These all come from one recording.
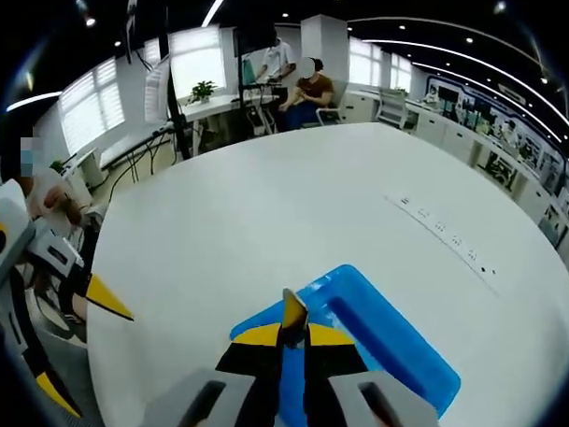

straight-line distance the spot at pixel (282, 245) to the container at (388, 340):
0.176 metres.
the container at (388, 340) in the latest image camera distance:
0.136 metres.
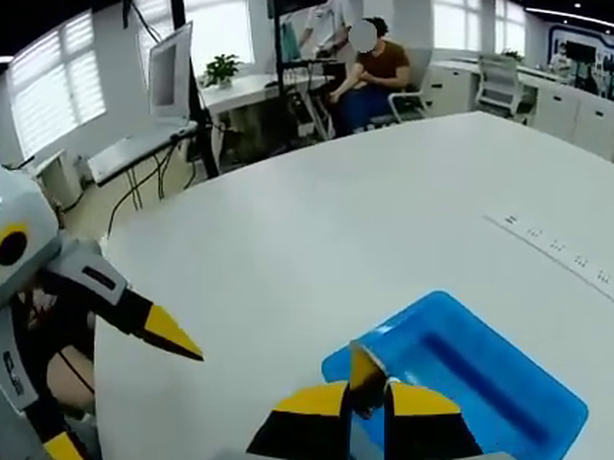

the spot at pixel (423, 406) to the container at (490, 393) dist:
0.174 metres.
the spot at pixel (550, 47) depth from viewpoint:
3.021 metres.
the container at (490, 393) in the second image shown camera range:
0.186 metres.
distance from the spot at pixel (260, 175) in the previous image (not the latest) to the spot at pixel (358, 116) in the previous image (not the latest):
2.491 metres.
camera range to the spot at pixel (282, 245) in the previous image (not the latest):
0.263 metres.
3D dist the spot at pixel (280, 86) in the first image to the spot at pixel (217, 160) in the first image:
1.876 metres.
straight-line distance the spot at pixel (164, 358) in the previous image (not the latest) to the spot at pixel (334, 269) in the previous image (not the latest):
0.208 metres.
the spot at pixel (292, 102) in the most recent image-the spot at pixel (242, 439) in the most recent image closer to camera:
The spot at pixel (242, 439) in the most recent image.
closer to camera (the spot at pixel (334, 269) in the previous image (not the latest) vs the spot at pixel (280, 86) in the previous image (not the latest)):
The spot at pixel (334, 269) in the previous image (not the latest).
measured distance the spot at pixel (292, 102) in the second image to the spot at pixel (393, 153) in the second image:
1.738 metres.
